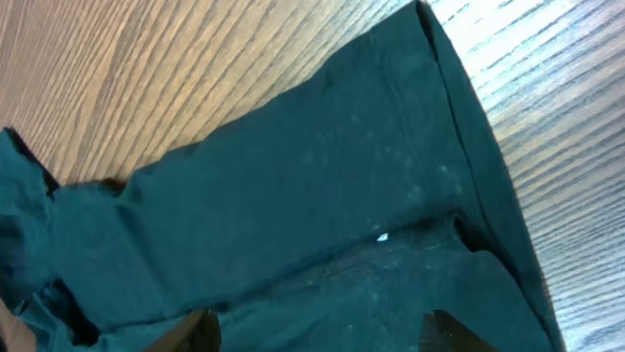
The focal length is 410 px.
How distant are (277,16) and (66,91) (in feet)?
0.672

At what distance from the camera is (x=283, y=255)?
25.0cm

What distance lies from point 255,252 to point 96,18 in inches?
7.55

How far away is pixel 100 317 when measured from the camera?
0.383 meters

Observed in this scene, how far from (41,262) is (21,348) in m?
0.209

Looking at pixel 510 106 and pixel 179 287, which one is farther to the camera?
pixel 179 287

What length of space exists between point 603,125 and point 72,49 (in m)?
0.330

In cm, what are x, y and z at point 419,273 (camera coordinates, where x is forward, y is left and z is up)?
(20.7, -5.5, -5.1)

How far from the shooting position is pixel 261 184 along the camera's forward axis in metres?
0.243

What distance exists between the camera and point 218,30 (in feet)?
0.752

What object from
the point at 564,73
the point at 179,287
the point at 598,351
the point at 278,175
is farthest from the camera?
the point at 179,287

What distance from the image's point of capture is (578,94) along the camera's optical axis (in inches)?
6.09

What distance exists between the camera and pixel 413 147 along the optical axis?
0.193 m

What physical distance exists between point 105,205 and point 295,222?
0.566 ft

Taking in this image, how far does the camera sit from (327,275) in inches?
9.39

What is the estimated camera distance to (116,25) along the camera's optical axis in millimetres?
269

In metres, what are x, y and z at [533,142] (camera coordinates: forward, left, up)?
(0.167, -0.092, 0.014)

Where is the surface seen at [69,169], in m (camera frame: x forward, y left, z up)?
(0.346, 0.208, 0.006)

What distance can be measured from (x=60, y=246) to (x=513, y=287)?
38.1 centimetres

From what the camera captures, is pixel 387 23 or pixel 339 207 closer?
pixel 387 23

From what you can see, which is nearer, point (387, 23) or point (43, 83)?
point (387, 23)

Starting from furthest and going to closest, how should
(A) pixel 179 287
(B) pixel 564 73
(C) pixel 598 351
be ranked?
(A) pixel 179 287 > (C) pixel 598 351 > (B) pixel 564 73

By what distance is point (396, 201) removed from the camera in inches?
8.06
